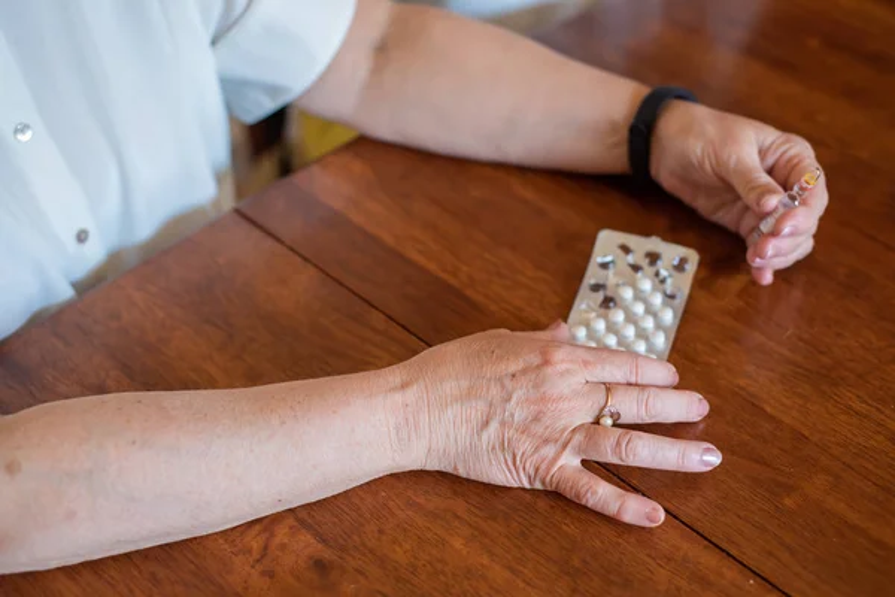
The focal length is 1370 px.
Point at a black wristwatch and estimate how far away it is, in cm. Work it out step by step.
Pixel: (648, 127)
Edges: (631, 173), (667, 87)
Apparent size = sqrt((667 - 631)^2 + (173 - 87)^2) = 93 px
Real size ≈ 5.7 cm
Depth = focal length * real size / apparent size = 1370 * 5.7 / 93 = 84.0 cm
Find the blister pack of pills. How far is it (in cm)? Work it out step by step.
Pixel: (633, 294)
Edges: (591, 345), (673, 244)
Apparent size = sqrt((673 - 591)^2 + (345 - 244)^2) = 130 px
Real size ≈ 7.4 cm
Depth = focal length * real size / apparent size = 1370 * 7.4 / 130 = 78.0 cm
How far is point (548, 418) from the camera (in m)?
0.709
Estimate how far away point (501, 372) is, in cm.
71.7
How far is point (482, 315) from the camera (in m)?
0.770
